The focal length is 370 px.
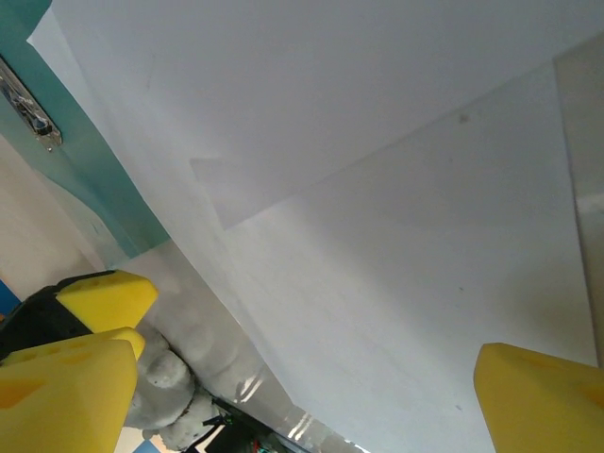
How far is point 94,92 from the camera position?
0.19 meters

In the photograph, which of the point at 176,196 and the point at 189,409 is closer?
the point at 176,196

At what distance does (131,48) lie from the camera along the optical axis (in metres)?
0.14

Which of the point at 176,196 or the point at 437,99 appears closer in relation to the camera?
the point at 437,99

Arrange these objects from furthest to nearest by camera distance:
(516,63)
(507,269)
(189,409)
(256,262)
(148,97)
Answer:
(189,409) > (256,262) > (148,97) > (507,269) > (516,63)

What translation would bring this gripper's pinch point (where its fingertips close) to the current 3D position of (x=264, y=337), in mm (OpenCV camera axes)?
(-25, 40, 152)

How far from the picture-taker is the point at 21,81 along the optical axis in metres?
0.26

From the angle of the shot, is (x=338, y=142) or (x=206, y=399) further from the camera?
(x=206, y=399)

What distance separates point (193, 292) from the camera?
301 mm

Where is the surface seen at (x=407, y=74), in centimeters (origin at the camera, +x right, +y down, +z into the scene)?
(2.2, -3.1, 7.6)

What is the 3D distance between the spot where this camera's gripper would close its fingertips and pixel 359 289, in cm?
4.8

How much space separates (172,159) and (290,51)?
0.10m

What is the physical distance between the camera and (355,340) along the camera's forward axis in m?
0.16

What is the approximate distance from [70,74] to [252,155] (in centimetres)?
13.7

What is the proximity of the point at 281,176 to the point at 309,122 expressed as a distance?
27 mm

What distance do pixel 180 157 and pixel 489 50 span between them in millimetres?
135

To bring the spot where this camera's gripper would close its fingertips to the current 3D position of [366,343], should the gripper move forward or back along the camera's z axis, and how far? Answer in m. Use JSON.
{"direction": "forward", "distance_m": 0.063}

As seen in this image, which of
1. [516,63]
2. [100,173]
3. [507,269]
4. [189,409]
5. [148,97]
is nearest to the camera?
[516,63]

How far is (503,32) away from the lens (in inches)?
2.40

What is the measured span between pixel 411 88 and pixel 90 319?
259mm

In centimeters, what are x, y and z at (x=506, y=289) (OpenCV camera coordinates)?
(5.2, 1.6, 9.2)

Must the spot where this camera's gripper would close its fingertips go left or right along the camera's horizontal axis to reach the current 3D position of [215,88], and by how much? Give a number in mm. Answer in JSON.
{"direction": "left", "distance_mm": 29}

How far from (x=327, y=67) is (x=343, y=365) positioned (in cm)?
14.9

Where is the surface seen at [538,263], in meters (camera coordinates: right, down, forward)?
(0.053, 0.008, 0.082)

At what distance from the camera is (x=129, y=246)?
0.36 meters

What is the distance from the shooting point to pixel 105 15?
0.14m

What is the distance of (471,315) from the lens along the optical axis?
106 mm
